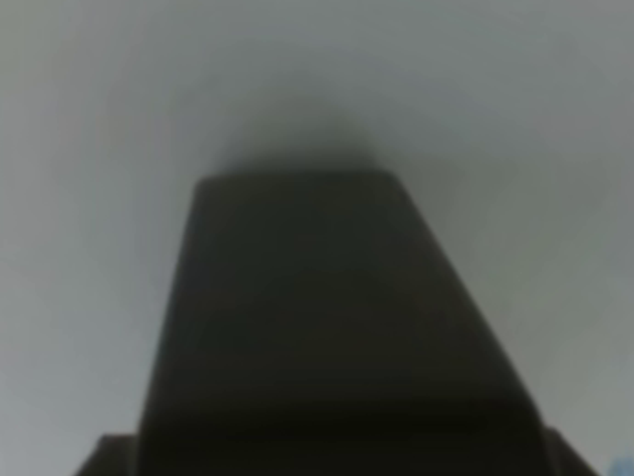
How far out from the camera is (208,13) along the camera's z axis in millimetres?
181

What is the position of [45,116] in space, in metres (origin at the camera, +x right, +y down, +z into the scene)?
(-0.045, -0.020, 0.181)

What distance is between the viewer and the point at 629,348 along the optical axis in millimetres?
211

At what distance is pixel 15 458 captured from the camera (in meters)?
0.20

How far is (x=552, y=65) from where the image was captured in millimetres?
194

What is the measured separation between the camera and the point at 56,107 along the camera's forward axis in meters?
0.18

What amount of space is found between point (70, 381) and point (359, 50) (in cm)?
7.6

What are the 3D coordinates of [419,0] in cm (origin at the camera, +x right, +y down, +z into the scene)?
(1.7, -4.0, 18.7)

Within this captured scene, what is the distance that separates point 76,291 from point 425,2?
7.7cm

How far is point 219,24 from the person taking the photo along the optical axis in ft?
0.60

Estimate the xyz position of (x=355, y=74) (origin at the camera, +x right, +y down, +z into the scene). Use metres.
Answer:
(0.007, -0.028, 0.188)

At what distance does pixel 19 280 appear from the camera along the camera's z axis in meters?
0.19

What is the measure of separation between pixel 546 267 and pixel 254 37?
68mm

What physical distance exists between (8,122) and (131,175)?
0.02 metres

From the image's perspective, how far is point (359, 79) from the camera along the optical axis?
0.619ft

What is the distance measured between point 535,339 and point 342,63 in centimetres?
6.3

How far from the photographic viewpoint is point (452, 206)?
0.20m

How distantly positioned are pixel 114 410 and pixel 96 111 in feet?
0.18
